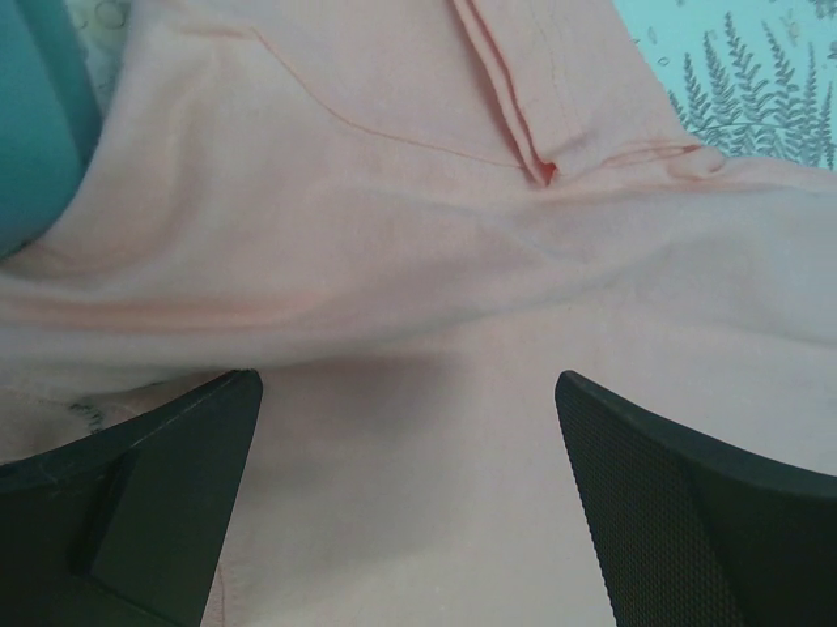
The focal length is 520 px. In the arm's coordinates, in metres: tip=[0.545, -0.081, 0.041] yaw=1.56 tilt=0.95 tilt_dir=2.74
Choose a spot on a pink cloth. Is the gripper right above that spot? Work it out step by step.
Pink cloth: at (420, 209)
Where the gripper would land: (373, 371)
Error right in the image: about 0.013 m
Error up in the image: about 0.053 m
Image right, in the arm's axes = (cos(yaw), sin(yaw)) = (cos(1.56), sin(1.56)) = (0.011, 1.000)
Image up, in the arm's axes = (-sin(yaw), cos(yaw)) = (-1.000, 0.011)
Move = error right * image right + error up * image up = 0.013 * (0.011, 1.000) + 0.053 * (-1.000, 0.011) = (-0.053, 0.014) m
Target = tip + move = (0.545, -0.081) + (-0.053, 0.014) = (0.492, -0.067) m
Distance to move = sqrt((-0.053)^2 + 0.014^2) = 0.055 m
Lined up (within 0.02 m)? 0.055 >= 0.02, so no
